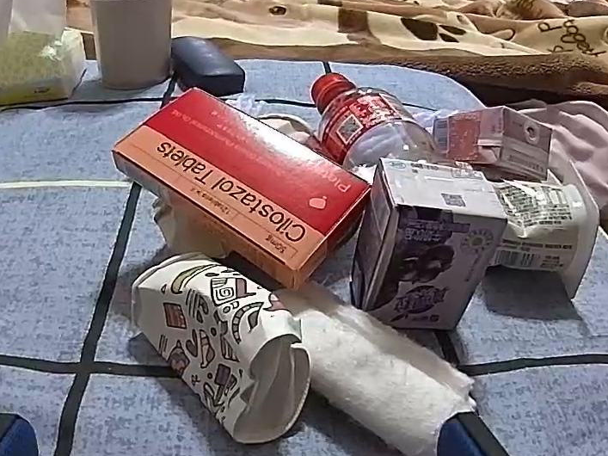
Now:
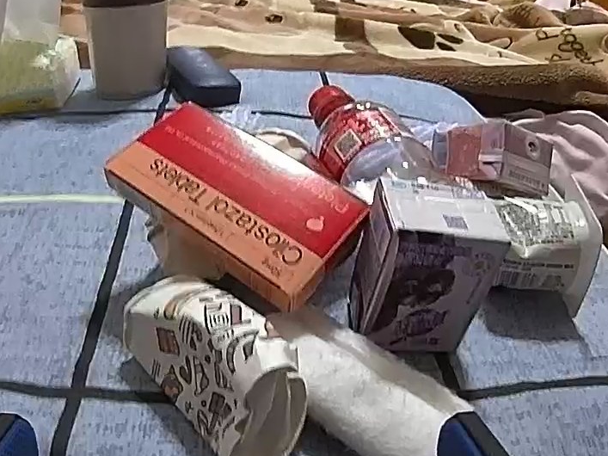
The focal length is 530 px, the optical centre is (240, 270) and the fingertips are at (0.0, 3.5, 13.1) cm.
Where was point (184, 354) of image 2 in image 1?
[190, 328]
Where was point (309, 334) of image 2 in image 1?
[312, 309]
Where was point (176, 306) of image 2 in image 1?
[183, 281]
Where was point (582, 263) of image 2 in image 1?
[580, 244]
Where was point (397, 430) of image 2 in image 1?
[399, 401]
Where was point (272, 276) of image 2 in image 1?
[276, 252]
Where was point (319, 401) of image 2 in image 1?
[322, 372]
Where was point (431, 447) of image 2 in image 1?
[431, 418]
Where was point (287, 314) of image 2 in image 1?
[291, 290]
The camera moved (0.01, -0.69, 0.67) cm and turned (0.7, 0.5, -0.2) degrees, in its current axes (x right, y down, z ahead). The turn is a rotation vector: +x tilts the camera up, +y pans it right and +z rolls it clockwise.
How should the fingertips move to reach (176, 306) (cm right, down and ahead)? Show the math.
In image 1: (183, 281)
Lens distortion: small
Without the rotation = (183, 281) rotated by (-0.7, -0.5, 0.2) degrees = (178, 287)
Shift in y = 287 - 306 = -19 px
Pixels from centre = 287 - 270 = 17 px
Depth = (focal length × move down - pixels from centre × move ahead) / shift = (530 × (-0.69) - 17 × 0.67) / (-19) = (-365.7 - 11.39) / (-19) = -377.09 / (-19) = 19.8 cm
Right of the camera = (x - centre x) × depth / focal length = (176 - 240) × 19.8 / 530 = -2.4 cm
Down from the camera = (y - centre y) × depth / focal length = (306 - 270) × 19.8 / 530 = 1.3 cm
Offset = (right, down, depth) - fingertips = (-2.4, 1.3, 19.8) - (0.0, 3.5, 13.1) = (-2.4, -2.2, 6.7) cm
Between the fingers? no
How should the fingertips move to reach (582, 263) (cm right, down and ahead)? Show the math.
In image 1: (580, 244)
Lens distortion: too large to triangulate
Estimated depth ≈ 23.5 cm
Right of the camera ≈ 17.9 cm
Down from the camera ≈ -0.3 cm
Offset = (right, down, depth) - fingertips = (17.9, -0.3, 23.5) - (0.0, 3.5, 13.1) = (17.9, -3.8, 10.4) cm
Between the fingers? no
